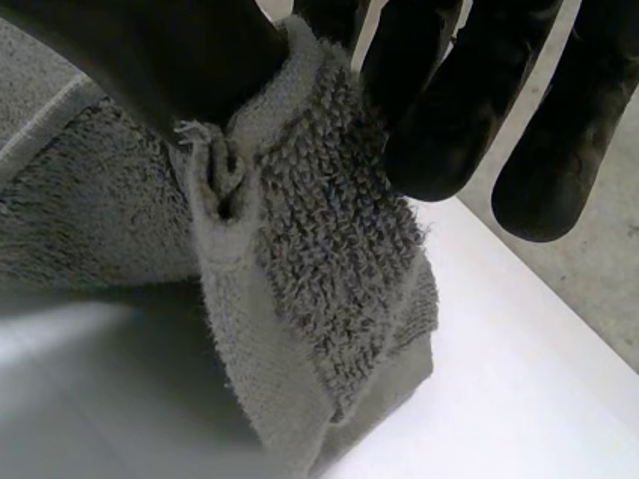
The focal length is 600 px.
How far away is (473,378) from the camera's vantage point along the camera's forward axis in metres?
0.352

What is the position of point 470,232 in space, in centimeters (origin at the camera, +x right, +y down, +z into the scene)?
(15.5, -0.7, 60.0)

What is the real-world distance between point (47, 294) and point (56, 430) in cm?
5.3

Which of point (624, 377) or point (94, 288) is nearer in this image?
point (94, 288)

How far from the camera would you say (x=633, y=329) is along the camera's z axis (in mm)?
610

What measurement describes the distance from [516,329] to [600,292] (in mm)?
209

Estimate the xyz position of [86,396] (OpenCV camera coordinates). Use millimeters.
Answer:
(-71, 48, 185)

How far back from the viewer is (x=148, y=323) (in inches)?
8.83

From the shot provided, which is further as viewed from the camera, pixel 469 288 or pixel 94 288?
pixel 469 288

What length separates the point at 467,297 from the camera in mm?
451

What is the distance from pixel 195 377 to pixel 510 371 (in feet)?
0.827

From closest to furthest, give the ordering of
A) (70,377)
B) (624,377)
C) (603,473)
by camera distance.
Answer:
1. (70,377)
2. (603,473)
3. (624,377)

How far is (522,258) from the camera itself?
648 millimetres

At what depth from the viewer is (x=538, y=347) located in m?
0.471

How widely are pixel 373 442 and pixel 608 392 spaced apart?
0.340 m

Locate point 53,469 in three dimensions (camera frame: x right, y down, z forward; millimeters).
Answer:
(-71, 62, 162)

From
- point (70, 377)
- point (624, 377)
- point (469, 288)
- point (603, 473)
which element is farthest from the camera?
point (624, 377)

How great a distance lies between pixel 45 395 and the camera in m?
0.177

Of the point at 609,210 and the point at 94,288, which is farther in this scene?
the point at 609,210

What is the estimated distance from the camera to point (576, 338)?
0.565 m

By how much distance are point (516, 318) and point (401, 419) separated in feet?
0.822

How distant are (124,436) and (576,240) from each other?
1.817 feet

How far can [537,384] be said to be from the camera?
40.6 centimetres
